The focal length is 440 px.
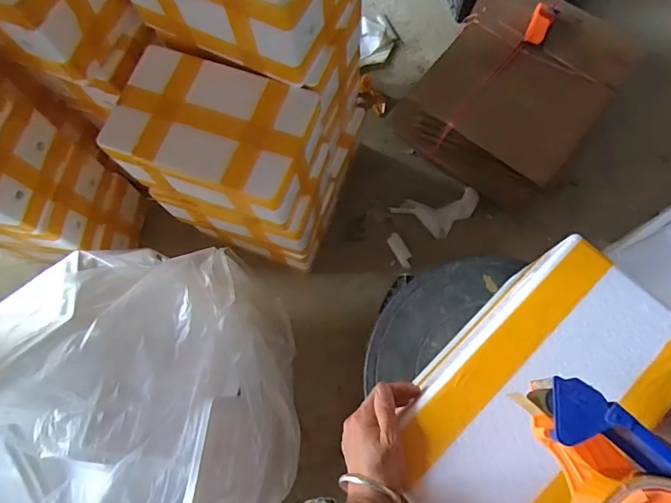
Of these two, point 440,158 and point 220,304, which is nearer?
point 220,304

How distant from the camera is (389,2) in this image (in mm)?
1483

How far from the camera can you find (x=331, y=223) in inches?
44.44

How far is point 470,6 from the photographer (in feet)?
4.469

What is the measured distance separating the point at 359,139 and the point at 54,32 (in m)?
0.774

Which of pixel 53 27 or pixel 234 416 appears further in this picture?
pixel 234 416

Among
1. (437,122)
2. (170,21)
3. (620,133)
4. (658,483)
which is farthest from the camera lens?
(620,133)

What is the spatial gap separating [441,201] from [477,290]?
574 mm

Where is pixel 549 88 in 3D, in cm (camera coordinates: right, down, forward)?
(56.3, -42.8, 115.2)

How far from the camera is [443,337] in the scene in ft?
2.124

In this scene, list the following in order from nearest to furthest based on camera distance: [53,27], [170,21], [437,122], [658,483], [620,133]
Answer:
1. [658,483]
2. [53,27]
3. [170,21]
4. [437,122]
5. [620,133]

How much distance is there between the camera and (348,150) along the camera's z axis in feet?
3.674

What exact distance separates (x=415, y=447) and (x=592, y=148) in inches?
40.92

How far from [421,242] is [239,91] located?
0.606 metres

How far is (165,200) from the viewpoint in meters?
0.917

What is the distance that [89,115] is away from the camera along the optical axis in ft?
3.466

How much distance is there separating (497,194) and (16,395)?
44.36 inches

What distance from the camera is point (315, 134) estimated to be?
811 mm

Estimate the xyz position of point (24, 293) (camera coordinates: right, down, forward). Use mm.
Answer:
(-589, 80, 830)

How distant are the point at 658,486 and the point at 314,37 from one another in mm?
693

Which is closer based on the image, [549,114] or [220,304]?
[220,304]

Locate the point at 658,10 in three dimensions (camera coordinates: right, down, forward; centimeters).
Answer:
(113.5, -84.8, 153.7)

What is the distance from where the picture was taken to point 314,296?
1.140 m
